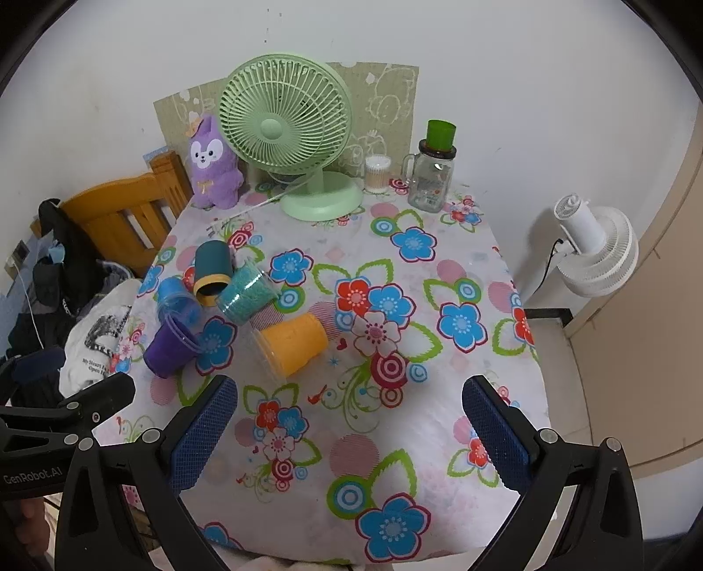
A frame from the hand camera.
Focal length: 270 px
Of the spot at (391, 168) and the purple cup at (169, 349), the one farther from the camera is the spot at (391, 168).
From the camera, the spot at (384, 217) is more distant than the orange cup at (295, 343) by 21.0 centimetres.
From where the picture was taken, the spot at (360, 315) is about 39.0 centimetres away.
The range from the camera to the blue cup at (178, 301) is 33.6 centimetres.
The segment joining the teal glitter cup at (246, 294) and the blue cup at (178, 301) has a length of 10.9 centimetres.
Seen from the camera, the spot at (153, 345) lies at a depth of 30.1 centimetres.
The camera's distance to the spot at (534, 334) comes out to 115.8 centimetres.
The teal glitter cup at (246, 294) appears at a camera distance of 35.0 centimetres.
